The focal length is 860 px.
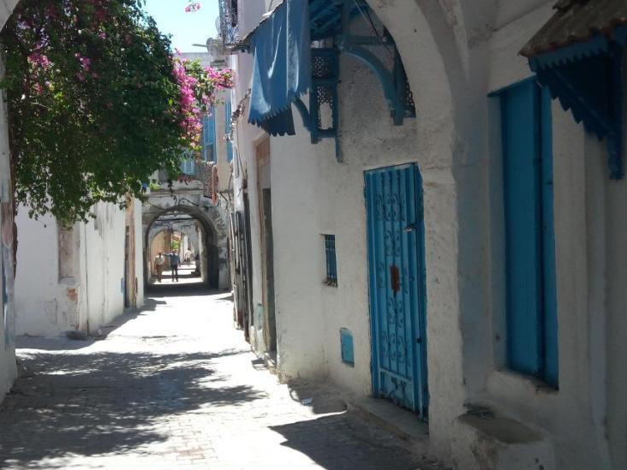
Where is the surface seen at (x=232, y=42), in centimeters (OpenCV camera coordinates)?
(-134, -317, 1410)

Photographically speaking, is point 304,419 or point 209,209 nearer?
point 304,419

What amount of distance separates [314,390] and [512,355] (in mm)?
3762

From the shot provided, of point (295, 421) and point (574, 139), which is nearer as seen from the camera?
point (574, 139)

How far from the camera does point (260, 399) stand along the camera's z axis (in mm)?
8373

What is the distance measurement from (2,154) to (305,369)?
3.82 metres

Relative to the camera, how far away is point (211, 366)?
1108cm

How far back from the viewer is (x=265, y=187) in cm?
1083

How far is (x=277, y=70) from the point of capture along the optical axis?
722 centimetres

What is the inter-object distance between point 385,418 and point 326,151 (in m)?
2.93

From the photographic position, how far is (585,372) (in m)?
3.93

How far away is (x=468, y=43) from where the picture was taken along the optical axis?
4886 millimetres

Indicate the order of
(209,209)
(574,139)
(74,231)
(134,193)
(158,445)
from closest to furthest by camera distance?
1. (574,139)
2. (158,445)
3. (134,193)
4. (74,231)
5. (209,209)

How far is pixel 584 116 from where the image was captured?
12.4 feet

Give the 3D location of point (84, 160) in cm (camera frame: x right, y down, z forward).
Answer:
(-269, -88, 991)

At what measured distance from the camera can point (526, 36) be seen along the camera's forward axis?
439 cm

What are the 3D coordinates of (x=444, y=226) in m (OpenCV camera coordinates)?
(0.78, -0.05, 5.18)

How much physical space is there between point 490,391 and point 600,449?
1100mm

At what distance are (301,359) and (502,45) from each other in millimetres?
5028

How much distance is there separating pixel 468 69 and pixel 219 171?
17.7 m

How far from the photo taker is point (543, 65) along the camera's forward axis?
3.68 meters

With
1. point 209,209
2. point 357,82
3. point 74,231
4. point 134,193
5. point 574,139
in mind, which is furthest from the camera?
point 209,209

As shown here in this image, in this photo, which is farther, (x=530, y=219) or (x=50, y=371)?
(x=50, y=371)
